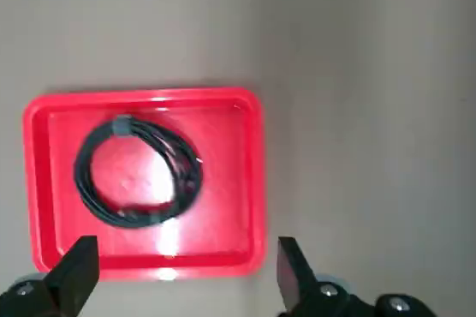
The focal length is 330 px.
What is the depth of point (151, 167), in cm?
47.3
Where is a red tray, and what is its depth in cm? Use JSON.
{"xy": [217, 240], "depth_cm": 48.8}
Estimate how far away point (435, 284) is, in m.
0.495
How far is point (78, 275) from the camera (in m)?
0.121
